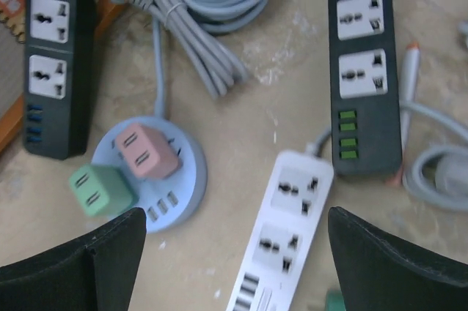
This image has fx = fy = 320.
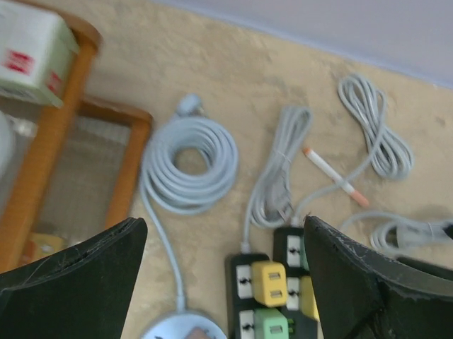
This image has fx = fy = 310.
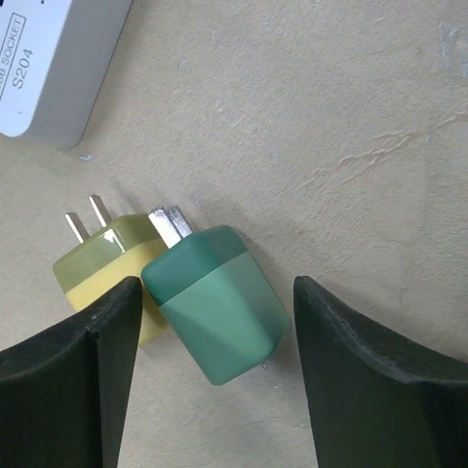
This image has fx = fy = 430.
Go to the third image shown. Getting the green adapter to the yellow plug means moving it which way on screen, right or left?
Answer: left
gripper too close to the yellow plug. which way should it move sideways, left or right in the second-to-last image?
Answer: left
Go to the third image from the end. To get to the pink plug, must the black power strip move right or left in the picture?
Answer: left
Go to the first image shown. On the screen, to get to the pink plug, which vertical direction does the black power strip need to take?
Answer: down
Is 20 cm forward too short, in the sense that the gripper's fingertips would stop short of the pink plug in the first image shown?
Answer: no
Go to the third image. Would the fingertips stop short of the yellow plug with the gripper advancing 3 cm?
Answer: no
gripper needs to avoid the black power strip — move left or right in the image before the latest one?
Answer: left
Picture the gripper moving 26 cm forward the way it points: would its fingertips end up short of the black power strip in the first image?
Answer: no
